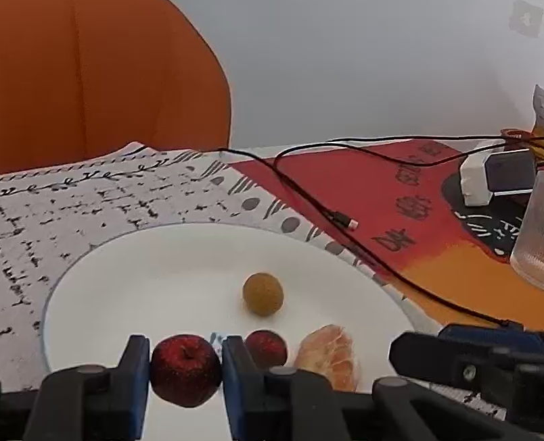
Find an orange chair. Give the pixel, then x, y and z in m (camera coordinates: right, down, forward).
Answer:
(86,75), at (-0.280, -0.225, 0.714)

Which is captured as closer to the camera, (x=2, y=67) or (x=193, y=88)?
(x=2, y=67)

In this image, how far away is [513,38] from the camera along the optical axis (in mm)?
730

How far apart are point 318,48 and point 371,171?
0.502 meters

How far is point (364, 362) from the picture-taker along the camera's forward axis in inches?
11.25

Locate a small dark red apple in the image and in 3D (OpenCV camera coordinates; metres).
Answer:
(185, 371), at (-0.022, 0.040, 0.129)

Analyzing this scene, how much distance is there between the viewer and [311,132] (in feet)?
3.599

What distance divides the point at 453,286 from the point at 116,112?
574 millimetres

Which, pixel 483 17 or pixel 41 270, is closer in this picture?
pixel 41 270

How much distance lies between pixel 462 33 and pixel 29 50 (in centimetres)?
69.9

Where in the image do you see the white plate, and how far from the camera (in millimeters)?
[113,278], 284 millimeters

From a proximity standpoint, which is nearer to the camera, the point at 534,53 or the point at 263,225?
the point at 263,225

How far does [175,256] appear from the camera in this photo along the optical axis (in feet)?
1.044

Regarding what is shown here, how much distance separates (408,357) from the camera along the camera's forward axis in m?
0.174

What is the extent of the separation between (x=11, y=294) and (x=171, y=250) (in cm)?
10.7

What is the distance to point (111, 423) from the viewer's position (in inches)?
3.51

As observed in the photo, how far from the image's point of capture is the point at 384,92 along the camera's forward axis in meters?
0.942

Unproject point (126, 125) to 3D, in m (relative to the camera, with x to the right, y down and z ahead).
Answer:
(-0.230, -0.154, 0.776)

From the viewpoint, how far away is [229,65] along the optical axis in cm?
122.9

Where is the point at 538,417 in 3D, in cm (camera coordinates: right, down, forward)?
(8.2, 5.7, 12.7)
